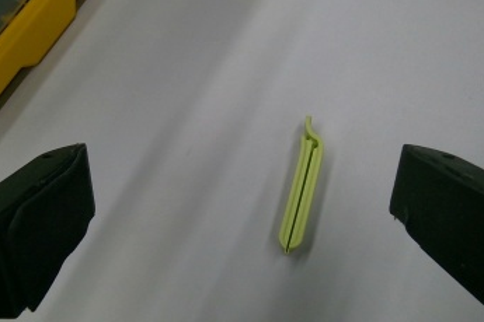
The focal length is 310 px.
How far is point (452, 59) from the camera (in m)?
0.161
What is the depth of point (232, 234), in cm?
14.9
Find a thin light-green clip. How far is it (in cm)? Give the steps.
Location: (312, 143)
Edges: (287, 253), (315, 133)
Size in pixels = sqrt((315 - 287)^2 + (253 - 133)^2) = 123 px
Physical size ≈ 5.8 cm
Distance = focal length * physical size / size in pixels = 310 * 5.8 / 123 = 14.6 cm
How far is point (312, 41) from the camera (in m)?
0.183
